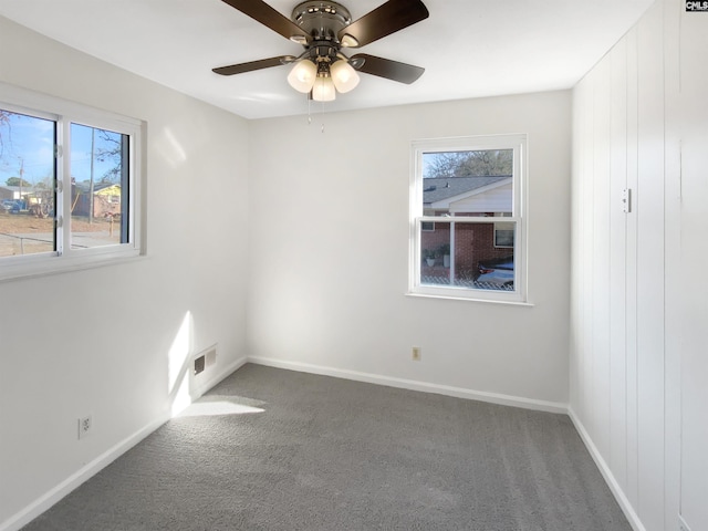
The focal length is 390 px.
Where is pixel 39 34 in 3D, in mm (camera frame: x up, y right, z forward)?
(1179, -1608, 1987)

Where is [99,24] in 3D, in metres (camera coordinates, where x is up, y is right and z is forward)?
(1.19, -1.26, 1.92)

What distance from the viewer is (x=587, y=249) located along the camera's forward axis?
254 centimetres

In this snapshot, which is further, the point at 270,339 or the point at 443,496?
the point at 270,339

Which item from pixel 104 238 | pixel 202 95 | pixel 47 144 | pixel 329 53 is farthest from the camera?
pixel 202 95

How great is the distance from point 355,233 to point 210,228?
4.16ft

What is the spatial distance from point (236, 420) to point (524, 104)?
3249 mm

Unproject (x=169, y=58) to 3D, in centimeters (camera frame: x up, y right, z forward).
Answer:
(124, -110, 232)

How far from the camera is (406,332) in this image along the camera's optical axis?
11.3 ft

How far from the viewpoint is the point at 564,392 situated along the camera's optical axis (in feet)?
9.93

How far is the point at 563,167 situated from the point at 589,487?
2.13 m

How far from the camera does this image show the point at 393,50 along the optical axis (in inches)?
87.4

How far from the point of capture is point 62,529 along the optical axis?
6.24 feet

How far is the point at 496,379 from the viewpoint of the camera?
3.19m

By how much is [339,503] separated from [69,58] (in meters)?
2.84

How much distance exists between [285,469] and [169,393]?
1189mm

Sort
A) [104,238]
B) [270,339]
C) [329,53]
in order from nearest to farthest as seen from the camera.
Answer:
[329,53]
[104,238]
[270,339]

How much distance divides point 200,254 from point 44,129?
4.52 feet

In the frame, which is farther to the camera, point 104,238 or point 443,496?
point 104,238

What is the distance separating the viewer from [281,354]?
3.89 metres

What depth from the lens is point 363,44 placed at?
1697 millimetres

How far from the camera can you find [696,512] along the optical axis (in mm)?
1415
